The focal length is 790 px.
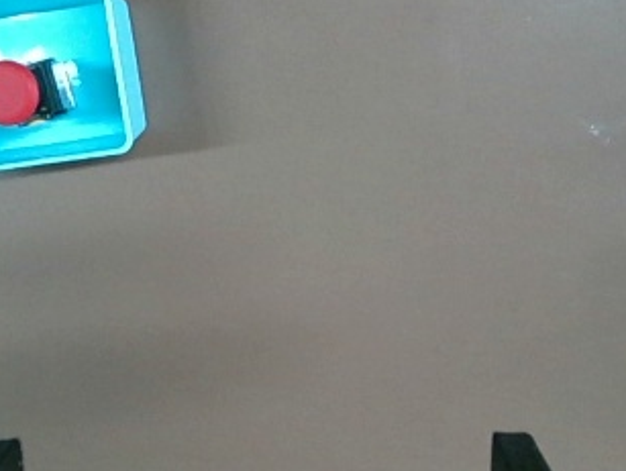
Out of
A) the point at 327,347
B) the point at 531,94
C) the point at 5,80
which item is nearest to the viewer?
the point at 5,80

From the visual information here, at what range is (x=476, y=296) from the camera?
556 mm

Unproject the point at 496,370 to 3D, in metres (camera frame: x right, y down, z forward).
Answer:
(0.129, 0.093, 0.566)

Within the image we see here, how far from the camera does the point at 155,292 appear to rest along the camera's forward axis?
56.0 centimetres

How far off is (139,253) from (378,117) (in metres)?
0.191

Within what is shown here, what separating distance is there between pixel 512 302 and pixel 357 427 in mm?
140

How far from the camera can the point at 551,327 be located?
55.9 centimetres

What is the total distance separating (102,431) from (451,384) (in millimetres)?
251

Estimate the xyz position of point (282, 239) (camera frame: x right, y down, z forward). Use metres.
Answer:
(-0.021, 0.002, 0.551)

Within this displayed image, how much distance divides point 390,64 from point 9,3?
0.817 ft

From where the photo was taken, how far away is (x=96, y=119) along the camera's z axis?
536 mm

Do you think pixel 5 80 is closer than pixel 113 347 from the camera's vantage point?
Yes

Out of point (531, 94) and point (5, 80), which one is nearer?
point (5, 80)

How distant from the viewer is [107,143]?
0.506 m

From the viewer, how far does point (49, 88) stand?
0.508 m

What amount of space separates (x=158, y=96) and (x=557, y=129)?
0.273m

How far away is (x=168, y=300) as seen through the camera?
0.561 m

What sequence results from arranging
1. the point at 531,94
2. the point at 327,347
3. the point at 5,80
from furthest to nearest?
1. the point at 327,347
2. the point at 531,94
3. the point at 5,80

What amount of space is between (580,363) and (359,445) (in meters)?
0.165

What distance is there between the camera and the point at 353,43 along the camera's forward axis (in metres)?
0.524

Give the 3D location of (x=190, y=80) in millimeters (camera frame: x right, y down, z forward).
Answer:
(-83, -106, 531)

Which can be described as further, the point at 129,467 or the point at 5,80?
the point at 129,467

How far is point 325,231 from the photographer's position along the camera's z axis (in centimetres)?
54.9
